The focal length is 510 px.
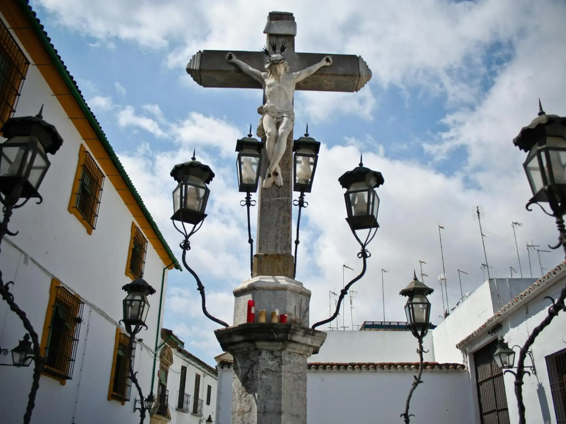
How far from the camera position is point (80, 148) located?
384 inches

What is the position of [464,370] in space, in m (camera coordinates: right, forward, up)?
(4.90, 13.78, -4.27)

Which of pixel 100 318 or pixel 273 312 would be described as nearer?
pixel 273 312

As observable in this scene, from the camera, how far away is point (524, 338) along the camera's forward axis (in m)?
10.4

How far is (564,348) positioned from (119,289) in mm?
9117

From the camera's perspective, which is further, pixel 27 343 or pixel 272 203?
pixel 27 343

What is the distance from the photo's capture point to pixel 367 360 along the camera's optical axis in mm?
18502

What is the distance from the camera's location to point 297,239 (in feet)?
13.0

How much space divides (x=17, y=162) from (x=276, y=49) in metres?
2.39

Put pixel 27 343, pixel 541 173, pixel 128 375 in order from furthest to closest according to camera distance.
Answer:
pixel 128 375
pixel 27 343
pixel 541 173

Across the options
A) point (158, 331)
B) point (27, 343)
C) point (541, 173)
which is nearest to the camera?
point (541, 173)

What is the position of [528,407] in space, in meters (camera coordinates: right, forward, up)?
(4.95, 10.28, -3.93)

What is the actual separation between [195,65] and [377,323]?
93.6 feet

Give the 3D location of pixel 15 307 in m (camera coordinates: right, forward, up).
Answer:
(-1.59, 3.04, -0.57)

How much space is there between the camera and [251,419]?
3058mm

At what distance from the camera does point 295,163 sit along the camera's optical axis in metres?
4.37

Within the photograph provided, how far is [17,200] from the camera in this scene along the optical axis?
312cm

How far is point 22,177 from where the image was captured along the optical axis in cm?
315

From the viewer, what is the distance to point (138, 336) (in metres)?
13.3

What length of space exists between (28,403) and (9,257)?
489 centimetres

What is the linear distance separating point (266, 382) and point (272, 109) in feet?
6.86

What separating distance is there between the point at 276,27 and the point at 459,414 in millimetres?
12124

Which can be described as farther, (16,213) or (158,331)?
(158,331)
